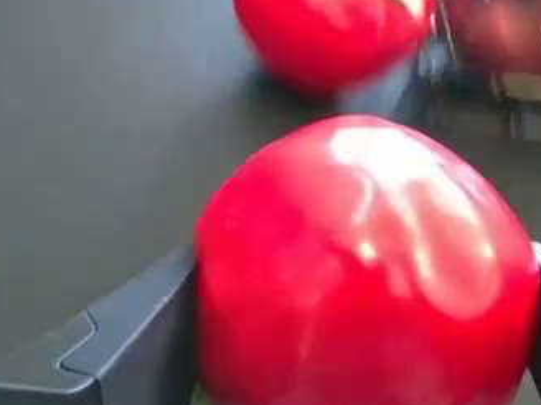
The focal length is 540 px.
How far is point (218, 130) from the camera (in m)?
0.191
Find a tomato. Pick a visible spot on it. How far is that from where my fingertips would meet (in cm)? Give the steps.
Where the fingertips would meet: pixel (377, 277), depth ≈ 10.9 cm
Tomato: pixel (366, 316), depth ≈ 7.8 cm
Forward = object depth - fingertip depth = 7.8 - 10.9 = -3.1 cm
Right of the fingertips ≈ -0.5 cm
Down from the fingertips ≈ 0.0 cm
Straight-line distance = sqrt(forward^2 + right^2 + down^2) = sqrt((-3.1)^2 + (-0.5)^2 + 0.0^2) = 3.1 cm
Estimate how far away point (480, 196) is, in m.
0.089
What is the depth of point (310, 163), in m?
0.089
